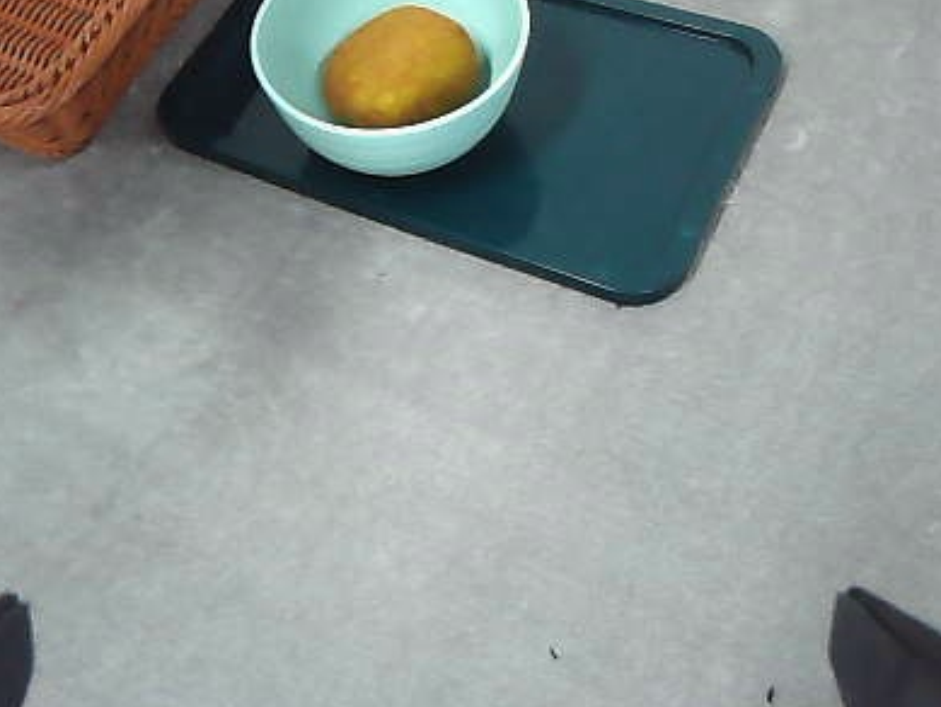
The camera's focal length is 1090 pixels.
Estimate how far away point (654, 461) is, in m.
0.420
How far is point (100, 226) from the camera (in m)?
0.505
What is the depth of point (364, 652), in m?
0.394
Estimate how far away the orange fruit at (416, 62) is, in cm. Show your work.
Physical span ≈ 6.9 cm
Edge pixels: (326, 98), (472, 40)
Span in pixels = √((472 − 326)² + (98 − 40)²) = 157 px
Depth = focal length × physical span / span in pixels = 1090 × 6.9 / 157 = 47.9 cm
